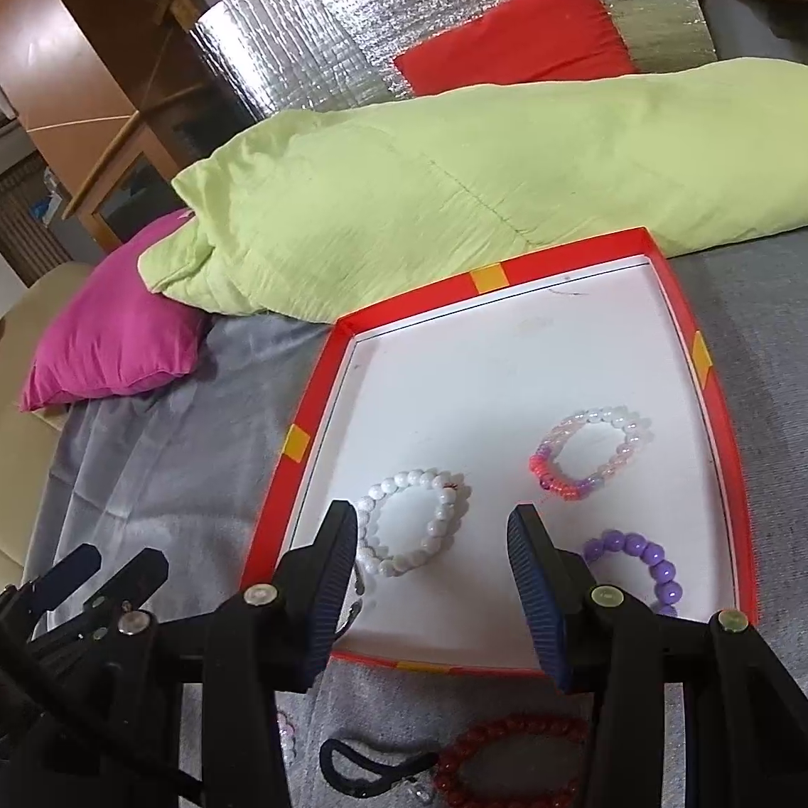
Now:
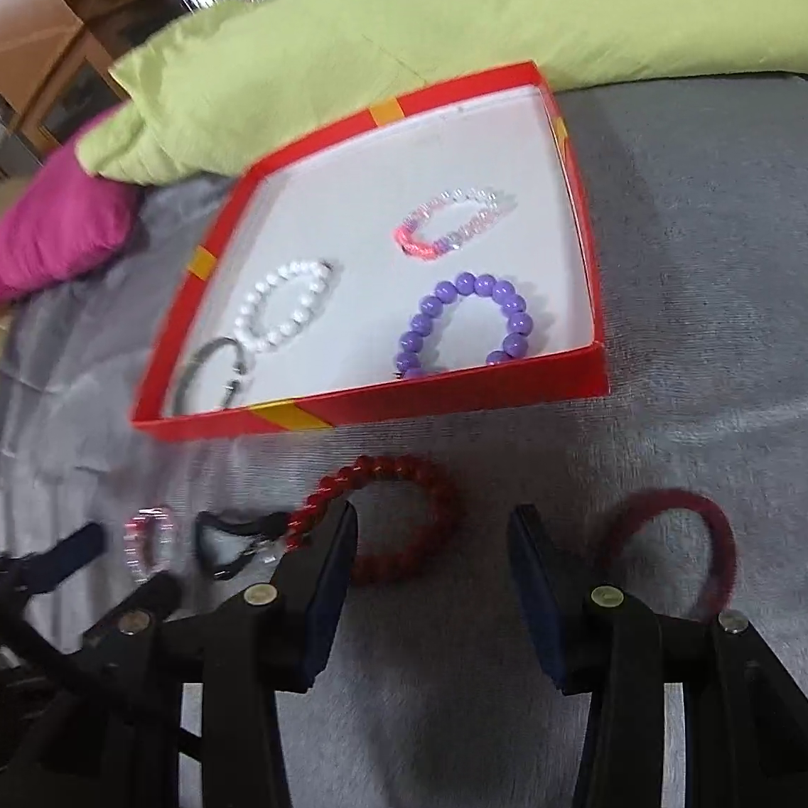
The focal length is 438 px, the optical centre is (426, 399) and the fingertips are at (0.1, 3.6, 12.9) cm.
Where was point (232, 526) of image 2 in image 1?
[369, 759]
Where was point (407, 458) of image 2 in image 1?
[559, 716]
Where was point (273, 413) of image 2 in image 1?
[420, 667]
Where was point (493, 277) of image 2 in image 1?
[643, 538]
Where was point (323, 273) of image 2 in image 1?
[449, 495]
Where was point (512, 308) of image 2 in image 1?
[664, 577]
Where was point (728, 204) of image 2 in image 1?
out of view
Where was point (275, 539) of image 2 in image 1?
[418, 773]
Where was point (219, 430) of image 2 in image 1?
[345, 658]
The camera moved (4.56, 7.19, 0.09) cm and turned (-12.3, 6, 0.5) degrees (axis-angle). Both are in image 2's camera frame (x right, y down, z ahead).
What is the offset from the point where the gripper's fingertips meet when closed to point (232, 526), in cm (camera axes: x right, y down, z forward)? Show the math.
Match in image 1: (369, 759)
Lens distortion: too large to triangulate
Depth ≈ 17.1 cm
Right of the camera ≈ -8.4 cm
Down from the camera ≈ 5.5 cm
Offset = (right, down, depth) - fingertips = (-8.4, 5.5, 17.1) - (0.1, 3.6, 12.9) = (-8.5, 1.9, 4.2) cm
Is that point where the fingertips would close? no
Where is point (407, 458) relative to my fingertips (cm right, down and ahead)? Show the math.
Match in image 1: (559, 716)
Lens distortion: too large to triangulate
Depth ≈ 16.2 cm
Right of the camera = (x - centre x) × depth / focal length = (407 - 426) × 16.2 / 438 = -0.7 cm
Down from the camera = (y - centre y) × depth / focal length = (458 - 399) × 16.2 / 438 = 2.2 cm
Offset = (right, down, depth) - fingertips = (-0.7, 2.2, 16.2) - (0.1, 3.6, 12.9) = (-0.8, -1.4, 3.3) cm
Is that point where the fingertips would close? no
